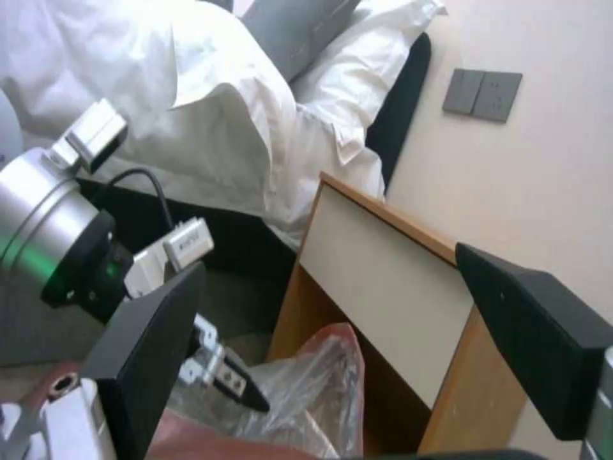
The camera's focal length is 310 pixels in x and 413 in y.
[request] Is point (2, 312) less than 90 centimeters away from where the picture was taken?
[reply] Yes
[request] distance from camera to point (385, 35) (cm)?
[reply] 86.6 centimeters
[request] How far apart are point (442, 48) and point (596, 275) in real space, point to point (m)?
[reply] 0.580 meters
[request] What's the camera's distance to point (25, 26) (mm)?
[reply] 401 millimeters
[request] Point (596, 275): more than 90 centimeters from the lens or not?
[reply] No
